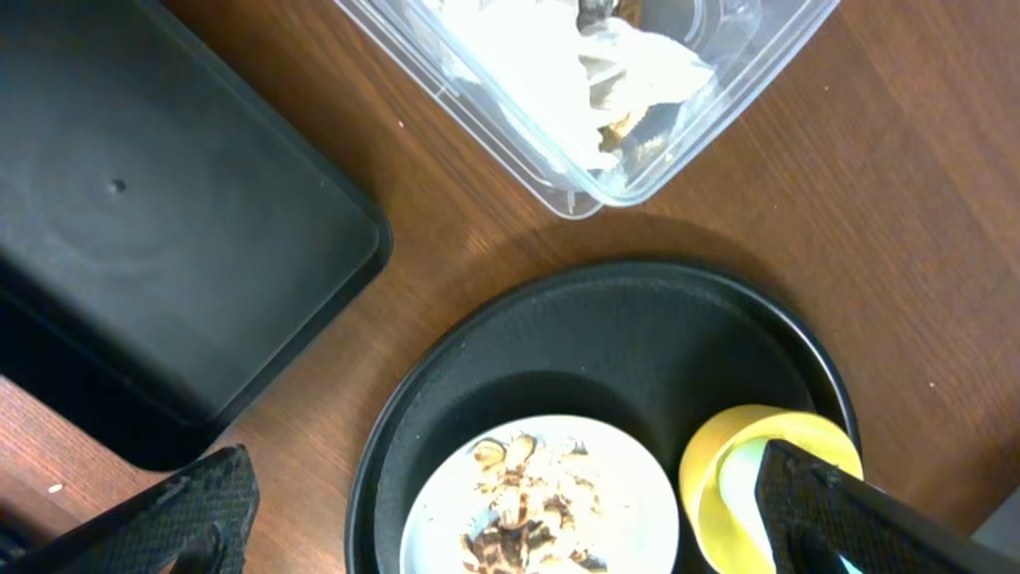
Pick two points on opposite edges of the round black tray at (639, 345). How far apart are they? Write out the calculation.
Physical size ~ 30.4 cm
Opposite edges: (364, 455), (808, 332)
Size in the image = sqrt((808 - 364)**2 + (455 - 332)**2) = 461 px
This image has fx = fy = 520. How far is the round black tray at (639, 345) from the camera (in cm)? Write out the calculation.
Distance from the camera = focal length * physical size / size in the image = 520 * 30.4 / 461 = 34.3 cm
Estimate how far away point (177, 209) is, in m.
0.289
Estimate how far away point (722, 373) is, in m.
0.363
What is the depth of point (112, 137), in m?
0.278
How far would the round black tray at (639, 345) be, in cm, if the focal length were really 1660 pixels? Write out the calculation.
Distance from the camera = focal length * physical size / size in the image = 1660 * 30.4 / 461 = 109.5 cm
